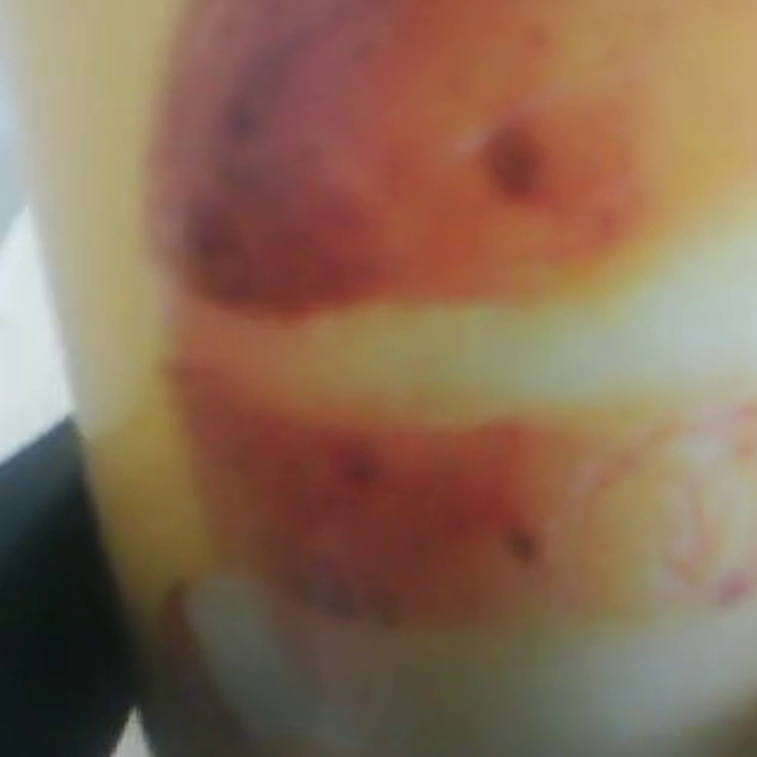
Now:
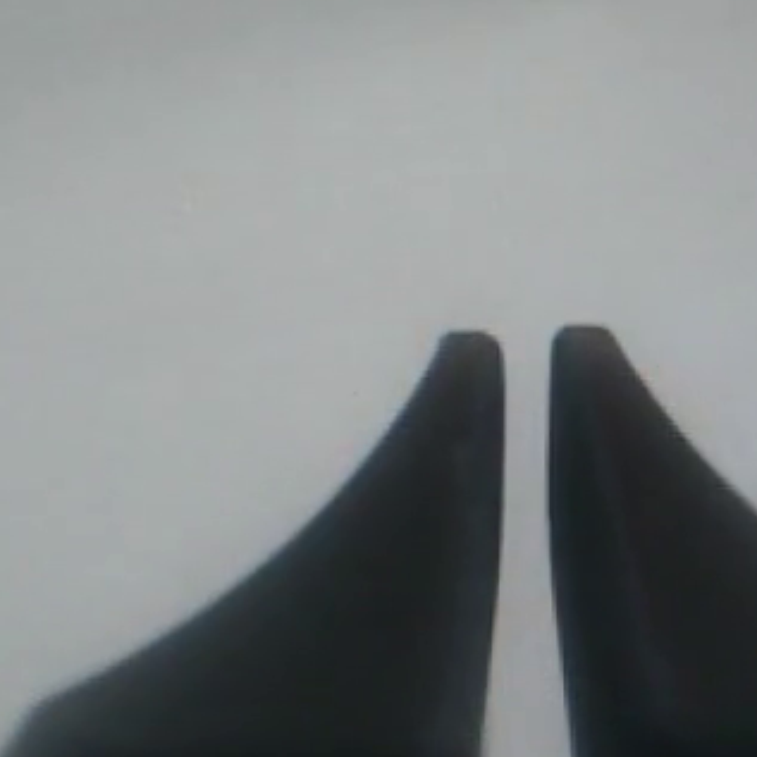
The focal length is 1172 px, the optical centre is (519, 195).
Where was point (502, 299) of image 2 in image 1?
out of view
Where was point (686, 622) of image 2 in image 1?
on the gripper
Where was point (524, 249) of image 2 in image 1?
out of view
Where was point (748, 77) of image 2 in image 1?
out of view
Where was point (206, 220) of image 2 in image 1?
out of view
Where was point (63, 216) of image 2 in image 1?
out of view
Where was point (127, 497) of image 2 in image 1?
out of view
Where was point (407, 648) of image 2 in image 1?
on the gripper
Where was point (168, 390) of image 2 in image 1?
out of view
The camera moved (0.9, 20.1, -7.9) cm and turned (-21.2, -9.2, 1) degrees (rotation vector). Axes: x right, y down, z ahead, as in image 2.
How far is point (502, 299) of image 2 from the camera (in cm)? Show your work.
Match in image 1: out of view, so can't triangulate
Depth ≈ 37.9 cm
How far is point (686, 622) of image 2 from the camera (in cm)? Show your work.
Match in image 1: it moves with the camera, so can't triangulate
Depth ≈ 7.2 cm
